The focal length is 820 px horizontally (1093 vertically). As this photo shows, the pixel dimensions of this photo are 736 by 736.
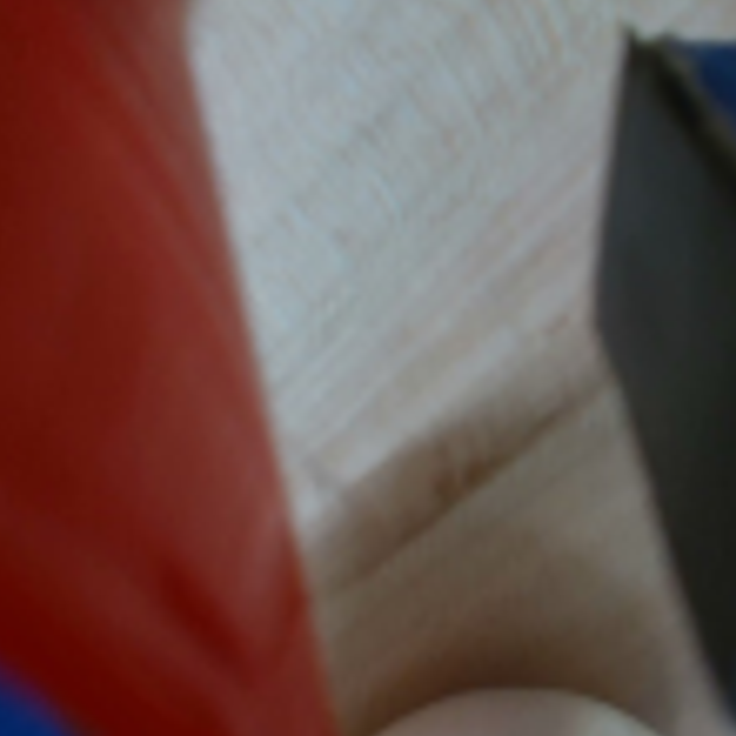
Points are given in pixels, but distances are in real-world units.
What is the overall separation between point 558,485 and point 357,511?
1.26 inches

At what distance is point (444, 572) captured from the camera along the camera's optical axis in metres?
0.140

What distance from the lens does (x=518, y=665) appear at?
0.502 feet

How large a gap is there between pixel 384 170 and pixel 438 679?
0.081 metres

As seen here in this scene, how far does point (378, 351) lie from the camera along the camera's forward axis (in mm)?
116

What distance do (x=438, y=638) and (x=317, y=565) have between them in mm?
26

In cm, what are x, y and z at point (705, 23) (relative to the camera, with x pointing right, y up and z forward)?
(3.9, 3.0, 9.5)

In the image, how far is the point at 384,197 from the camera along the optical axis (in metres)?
0.104

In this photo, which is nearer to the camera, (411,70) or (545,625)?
(411,70)

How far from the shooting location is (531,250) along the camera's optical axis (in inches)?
4.29

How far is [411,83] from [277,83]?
1.6cm

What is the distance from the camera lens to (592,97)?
0.323 feet

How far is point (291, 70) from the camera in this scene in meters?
0.096

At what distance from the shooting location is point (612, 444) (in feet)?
0.416

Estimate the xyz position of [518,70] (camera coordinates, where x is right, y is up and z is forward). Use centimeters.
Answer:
(1.8, 2.6, 9.7)

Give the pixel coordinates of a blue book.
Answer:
[712, 371]
